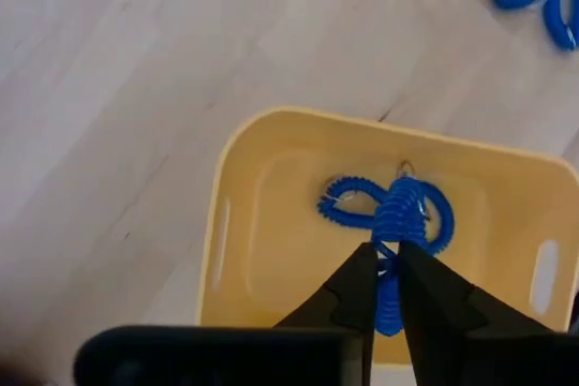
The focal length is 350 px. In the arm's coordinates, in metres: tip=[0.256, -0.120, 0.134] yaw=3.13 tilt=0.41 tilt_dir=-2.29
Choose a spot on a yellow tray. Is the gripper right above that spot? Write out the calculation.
Yellow tray: pixel (277, 248)
Where the gripper would land: (304, 216)
Error right in the picture ≈ -0.019 m
Error up in the picture ≈ -0.022 m
Picture right, in the arm's axes = (cos(yaw), sin(yaw)) = (cos(3.13), sin(3.13)) = (-1.000, 0.012)
Picture up, in the arm's axes = (-sin(yaw), cos(yaw)) = (-0.012, -1.000)
Move = error right · picture right + error up · picture up = -0.019 · (-1.000, 0.012) + (-0.022) · (-0.012, -1.000) = (0.019, 0.022) m
New position = tip + move = (0.256, -0.120) + (0.019, 0.022) = (0.275, -0.098) m
Length of the move = √(0.019² + 0.022²) = 0.029 m
Lined up (within 0.02 m)? 0.029 ≥ 0.02, so no
